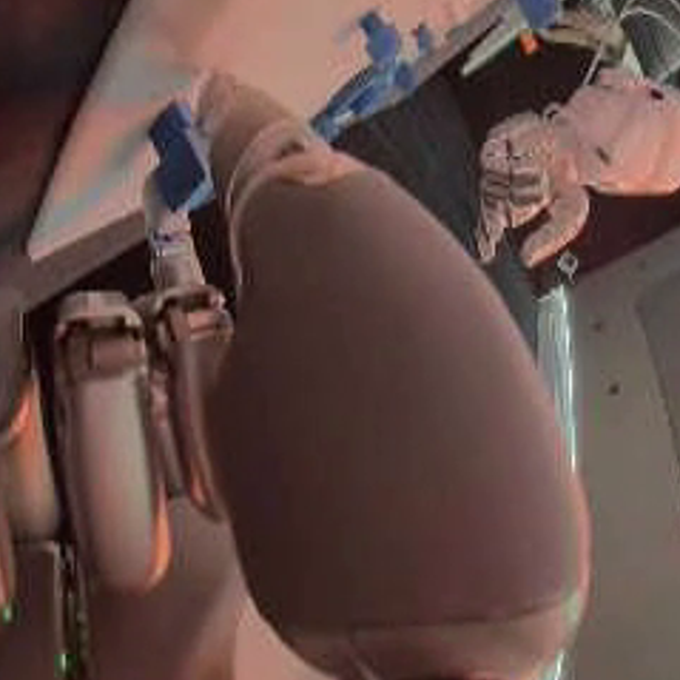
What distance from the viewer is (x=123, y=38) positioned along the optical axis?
0.067 metres

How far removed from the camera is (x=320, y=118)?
0.278m

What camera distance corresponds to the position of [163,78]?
0.092m

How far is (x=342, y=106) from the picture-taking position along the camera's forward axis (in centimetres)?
26.4
